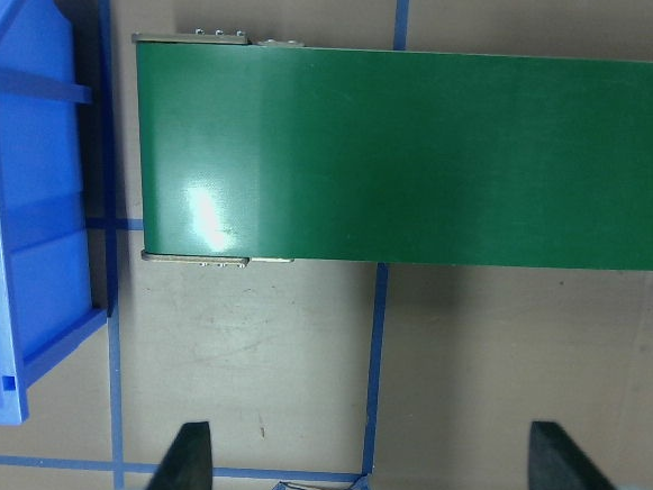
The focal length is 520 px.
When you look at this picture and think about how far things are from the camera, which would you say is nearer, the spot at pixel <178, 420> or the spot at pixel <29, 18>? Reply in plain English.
Checking the spot at pixel <178, 420> against the spot at pixel <29, 18>, the one with less depth is the spot at pixel <29, 18>.
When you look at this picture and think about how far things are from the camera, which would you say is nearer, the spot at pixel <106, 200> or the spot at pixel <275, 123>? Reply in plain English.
Checking the spot at pixel <106, 200> against the spot at pixel <275, 123>, the one with less depth is the spot at pixel <275, 123>.
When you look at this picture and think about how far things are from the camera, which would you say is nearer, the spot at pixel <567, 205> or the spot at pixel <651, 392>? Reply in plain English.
Checking the spot at pixel <567, 205> against the spot at pixel <651, 392>, the one with less depth is the spot at pixel <567, 205>.
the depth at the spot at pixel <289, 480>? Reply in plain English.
The z-distance from the camera to the spot at pixel <289, 480> is 50.5 centimetres.
